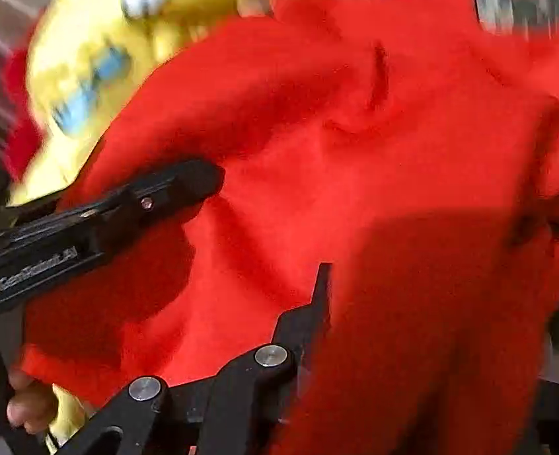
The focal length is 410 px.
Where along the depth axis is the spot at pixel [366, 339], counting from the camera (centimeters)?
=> roughly 8.2 centimeters
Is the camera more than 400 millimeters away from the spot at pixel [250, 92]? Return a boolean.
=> false
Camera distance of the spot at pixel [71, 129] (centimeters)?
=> roughly 26.4 centimeters
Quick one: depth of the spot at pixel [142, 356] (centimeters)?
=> roughly 15.5 centimeters
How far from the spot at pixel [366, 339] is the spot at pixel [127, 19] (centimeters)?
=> roughly 27.4 centimeters
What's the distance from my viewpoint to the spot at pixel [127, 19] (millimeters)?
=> roughly 253 millimeters
